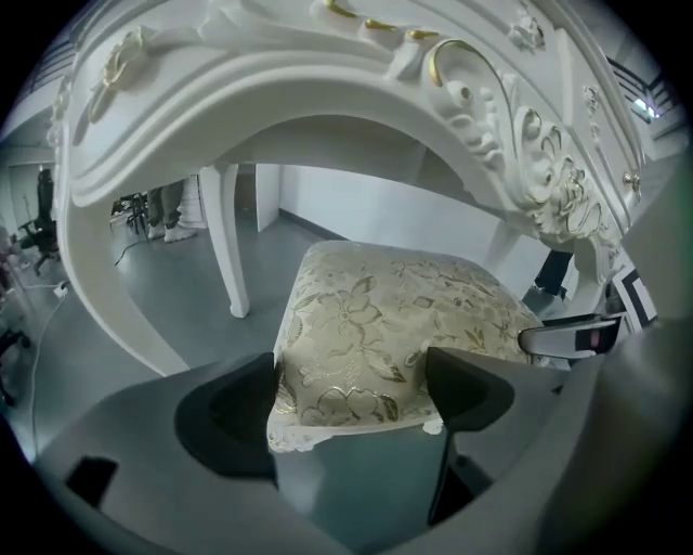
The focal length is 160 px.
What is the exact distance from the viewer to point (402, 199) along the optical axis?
906 mm

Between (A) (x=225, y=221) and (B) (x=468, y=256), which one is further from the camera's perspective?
(B) (x=468, y=256)

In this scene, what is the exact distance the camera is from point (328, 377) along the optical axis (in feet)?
0.226

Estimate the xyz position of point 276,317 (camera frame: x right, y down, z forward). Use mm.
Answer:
(-297, 176, 628)

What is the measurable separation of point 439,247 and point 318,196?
3.495 feet

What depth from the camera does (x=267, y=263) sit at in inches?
37.62

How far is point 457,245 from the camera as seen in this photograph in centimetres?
76.8

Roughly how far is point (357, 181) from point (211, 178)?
968 mm

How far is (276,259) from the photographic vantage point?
102.1cm

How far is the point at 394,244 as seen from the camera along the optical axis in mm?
1016

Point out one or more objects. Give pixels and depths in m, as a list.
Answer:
- white table legs (222, 239): 0.392 m

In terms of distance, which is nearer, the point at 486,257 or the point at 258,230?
the point at 486,257

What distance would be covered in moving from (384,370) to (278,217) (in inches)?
79.13

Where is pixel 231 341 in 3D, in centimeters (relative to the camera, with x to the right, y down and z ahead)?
(-41.7, 24.1, 48.3)

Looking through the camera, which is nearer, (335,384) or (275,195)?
(335,384)

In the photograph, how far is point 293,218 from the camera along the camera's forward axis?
165.9 cm

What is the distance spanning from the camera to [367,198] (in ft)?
3.464

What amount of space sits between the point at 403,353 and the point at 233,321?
69.6cm
